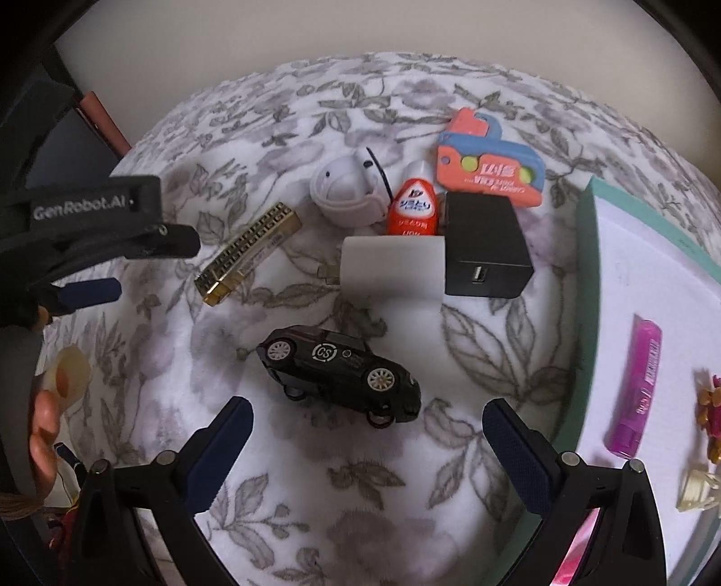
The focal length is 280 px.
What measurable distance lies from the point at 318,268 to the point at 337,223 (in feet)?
0.102

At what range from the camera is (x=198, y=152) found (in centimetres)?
26.5

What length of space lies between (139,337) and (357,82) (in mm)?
368

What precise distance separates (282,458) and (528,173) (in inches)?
8.41

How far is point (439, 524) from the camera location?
0.101 meters

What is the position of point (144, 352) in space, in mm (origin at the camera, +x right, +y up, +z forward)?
(-172, -27, 165)

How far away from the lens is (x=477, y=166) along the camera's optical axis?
0.461 ft

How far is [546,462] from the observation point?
61 millimetres

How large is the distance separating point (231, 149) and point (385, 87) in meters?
0.187

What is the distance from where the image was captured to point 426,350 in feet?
0.435

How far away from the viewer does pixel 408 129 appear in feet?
0.649

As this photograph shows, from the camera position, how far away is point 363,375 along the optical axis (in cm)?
10.1

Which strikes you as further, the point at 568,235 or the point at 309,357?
the point at 568,235

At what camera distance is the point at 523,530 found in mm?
80

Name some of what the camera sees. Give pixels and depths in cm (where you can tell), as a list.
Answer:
- cream hair clip [699, 491]
- black adapter [486, 243]: 11.6 cm
- floral worktop [315, 473]: 12.0 cm
- purple tube [635, 387]
- pink-and-gold trinket [712, 405]
- teal-rimmed tray [586, 252]: 11.9 cm

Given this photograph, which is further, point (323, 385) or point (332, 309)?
point (332, 309)

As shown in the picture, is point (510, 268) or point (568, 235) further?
point (568, 235)

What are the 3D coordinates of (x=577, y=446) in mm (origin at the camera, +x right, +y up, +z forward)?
(82, -50, 75)
